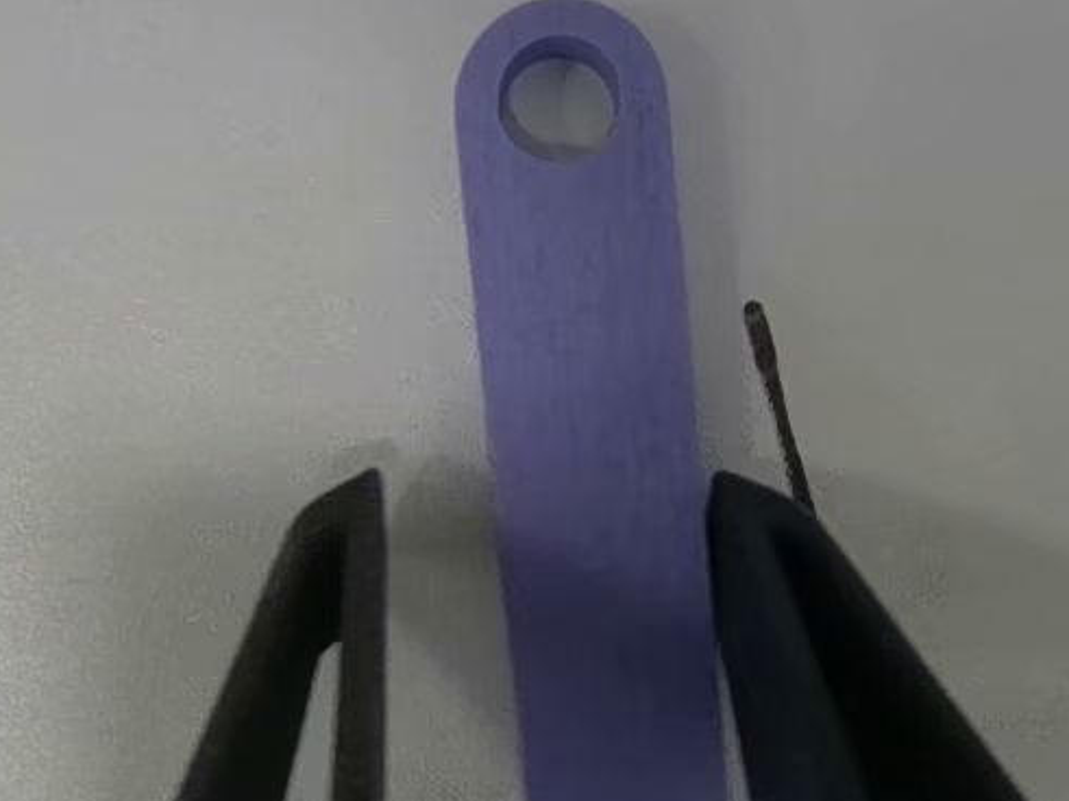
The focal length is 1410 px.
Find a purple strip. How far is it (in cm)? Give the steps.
Location: (562, 216)
Edge pixels: (498, 516), (704, 496)
Span in pixels = √((704 − 498)² + (516 − 496)²) = 207 px
True span ≈ 1.8 cm
Distance from the camera = focal length × true span / span in pixels = 1410 × 1.8 / 207 = 12.3 cm
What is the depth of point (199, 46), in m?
0.127
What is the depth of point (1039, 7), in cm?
12.3
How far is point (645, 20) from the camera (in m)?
0.125
